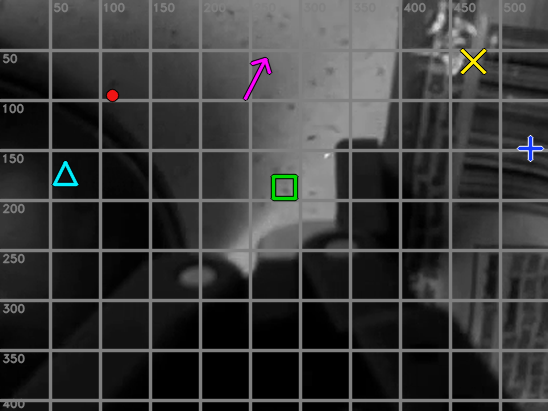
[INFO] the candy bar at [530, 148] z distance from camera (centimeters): 14.6
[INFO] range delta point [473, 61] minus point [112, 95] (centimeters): -12.9
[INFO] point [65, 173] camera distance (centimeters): 26.5
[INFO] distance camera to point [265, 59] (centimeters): 27.1
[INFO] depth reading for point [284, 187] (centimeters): 29.4
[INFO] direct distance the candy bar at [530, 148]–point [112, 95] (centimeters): 15.1
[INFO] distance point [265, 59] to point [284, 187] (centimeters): 4.3
